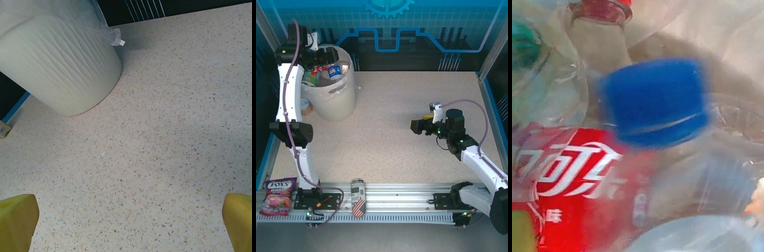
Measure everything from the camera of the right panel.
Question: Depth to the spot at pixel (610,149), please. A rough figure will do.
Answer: 14 centimeters

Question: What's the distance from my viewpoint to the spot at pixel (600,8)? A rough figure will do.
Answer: 17 centimeters

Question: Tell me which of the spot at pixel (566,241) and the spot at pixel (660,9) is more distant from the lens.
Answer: the spot at pixel (660,9)

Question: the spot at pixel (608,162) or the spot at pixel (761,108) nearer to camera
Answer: the spot at pixel (608,162)

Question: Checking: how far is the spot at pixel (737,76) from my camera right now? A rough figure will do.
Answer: 20 centimeters

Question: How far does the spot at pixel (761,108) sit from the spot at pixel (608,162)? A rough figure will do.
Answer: 9 centimeters

